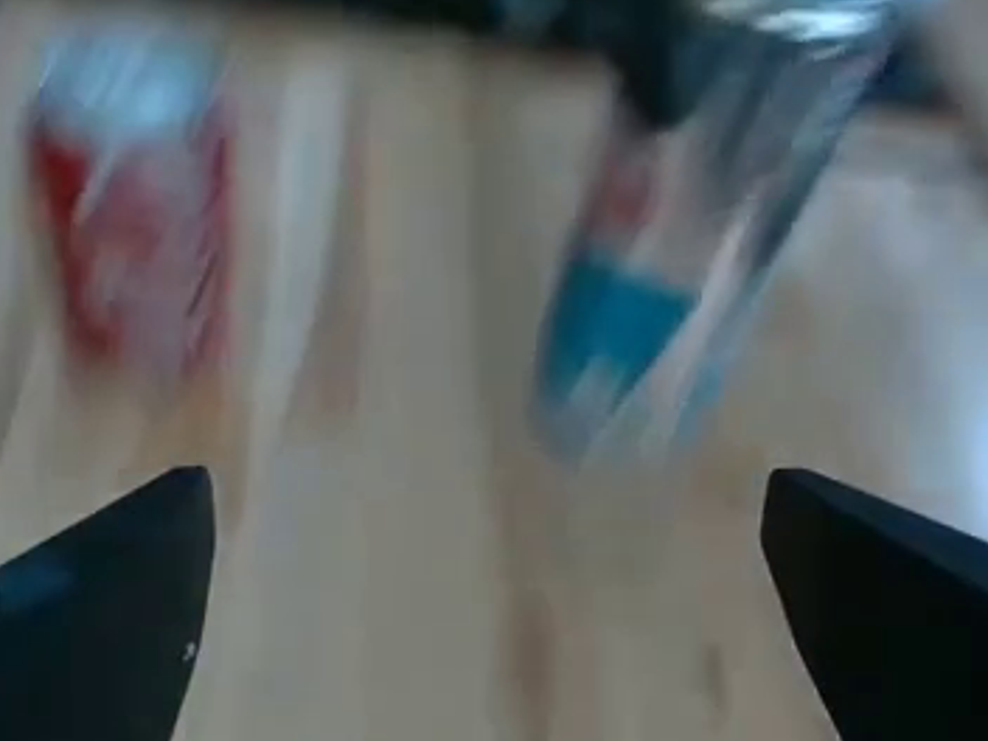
Q1. To close the gap between the red cola can at x=130, y=130 and the slim can at x=703, y=183 by moving only the slim can at x=703, y=183, which way should the arm slide it in the image, left or right?
[A] right
[B] left
A1. B

Q2. If a detector's box for the red cola can at x=130, y=130 landed squarely on the slim can at x=703, y=183, is the box displaced to the right or left of where it belongs?
[A] right
[B] left
A2. A

